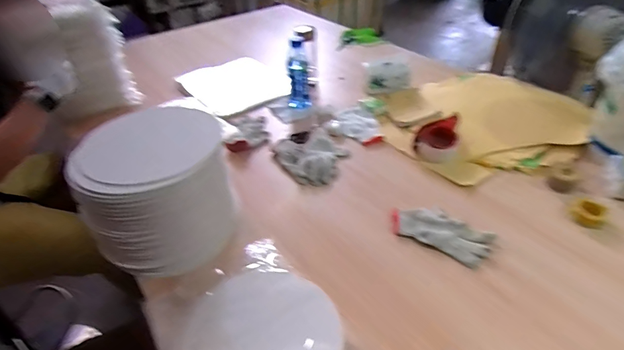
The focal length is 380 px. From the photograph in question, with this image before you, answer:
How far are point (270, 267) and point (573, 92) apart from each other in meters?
1.14

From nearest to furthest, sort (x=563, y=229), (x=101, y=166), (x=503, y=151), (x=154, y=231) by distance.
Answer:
(x=154, y=231), (x=101, y=166), (x=563, y=229), (x=503, y=151)

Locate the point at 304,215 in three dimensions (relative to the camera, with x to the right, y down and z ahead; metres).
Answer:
(-0.016, 0.084, 0.798)

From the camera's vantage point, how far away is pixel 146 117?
2.454 ft

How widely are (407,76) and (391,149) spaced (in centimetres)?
36.5

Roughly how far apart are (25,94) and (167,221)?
0.40 m

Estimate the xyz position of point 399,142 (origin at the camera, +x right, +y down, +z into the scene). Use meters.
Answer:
(0.229, -0.085, 1.012)

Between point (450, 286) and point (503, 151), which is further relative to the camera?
point (503, 151)

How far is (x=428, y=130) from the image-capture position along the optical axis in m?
0.96

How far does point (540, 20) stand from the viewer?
204.0 cm

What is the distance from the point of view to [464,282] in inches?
27.14

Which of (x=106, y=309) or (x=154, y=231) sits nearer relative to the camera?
(x=154, y=231)

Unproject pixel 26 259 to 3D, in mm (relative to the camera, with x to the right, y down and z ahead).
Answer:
(-677, 201, 906)

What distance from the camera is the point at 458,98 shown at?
113.4 cm

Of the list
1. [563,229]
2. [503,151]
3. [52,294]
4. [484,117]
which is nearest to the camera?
[563,229]

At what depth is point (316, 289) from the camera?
0.64 m

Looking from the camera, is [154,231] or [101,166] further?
[101,166]

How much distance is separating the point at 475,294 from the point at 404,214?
202 mm

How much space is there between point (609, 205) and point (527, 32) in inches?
63.74

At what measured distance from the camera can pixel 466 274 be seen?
699mm

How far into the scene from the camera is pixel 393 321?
62.5 centimetres

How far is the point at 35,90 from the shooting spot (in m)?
0.72

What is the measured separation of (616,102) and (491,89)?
35.6 cm
